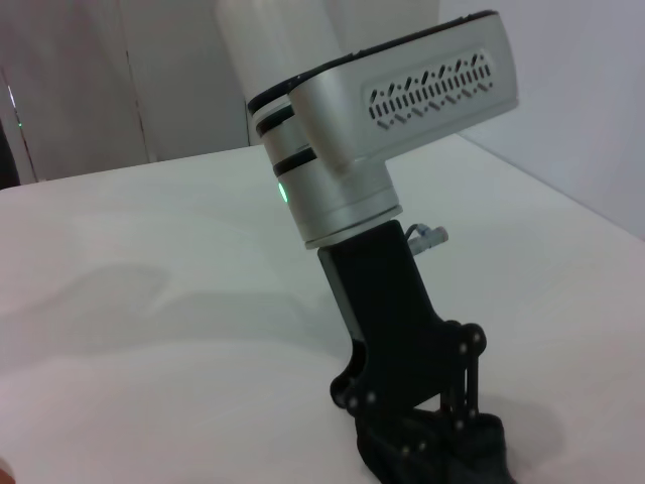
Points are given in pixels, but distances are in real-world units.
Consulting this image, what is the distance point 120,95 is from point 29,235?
4.434 feet

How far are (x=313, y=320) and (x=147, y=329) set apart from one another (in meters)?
0.131

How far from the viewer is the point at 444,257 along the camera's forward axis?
573mm

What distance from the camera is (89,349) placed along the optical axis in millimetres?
465

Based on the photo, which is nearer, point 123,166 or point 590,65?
point 590,65

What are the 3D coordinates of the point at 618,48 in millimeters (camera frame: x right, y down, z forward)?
(269, -181, 573)

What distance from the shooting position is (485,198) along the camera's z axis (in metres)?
0.672

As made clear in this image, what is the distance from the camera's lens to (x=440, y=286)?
0.534m

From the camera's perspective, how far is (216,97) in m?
2.006

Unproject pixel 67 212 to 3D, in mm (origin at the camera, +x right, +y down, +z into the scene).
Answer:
(-274, -33, 643)

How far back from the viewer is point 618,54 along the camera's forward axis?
574 millimetres

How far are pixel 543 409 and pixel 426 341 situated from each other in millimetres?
150

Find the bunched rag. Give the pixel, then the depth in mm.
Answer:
(443, 459), 320 mm

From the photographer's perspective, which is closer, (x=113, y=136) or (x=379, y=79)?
(x=379, y=79)

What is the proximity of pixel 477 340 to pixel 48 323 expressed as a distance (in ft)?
1.130

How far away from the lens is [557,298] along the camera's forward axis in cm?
52.0

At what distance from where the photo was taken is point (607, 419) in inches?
16.05

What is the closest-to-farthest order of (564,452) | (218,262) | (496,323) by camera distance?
1. (564,452)
2. (496,323)
3. (218,262)
